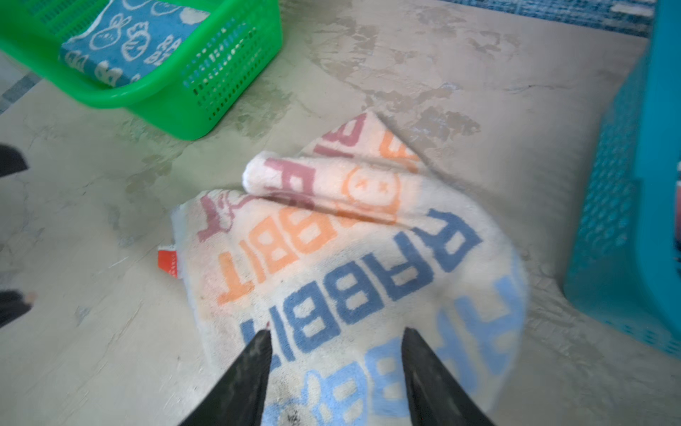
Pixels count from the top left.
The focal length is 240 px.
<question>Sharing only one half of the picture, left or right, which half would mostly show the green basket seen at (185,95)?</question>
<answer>left</answer>
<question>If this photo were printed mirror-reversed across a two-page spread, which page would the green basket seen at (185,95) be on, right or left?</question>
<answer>right</answer>
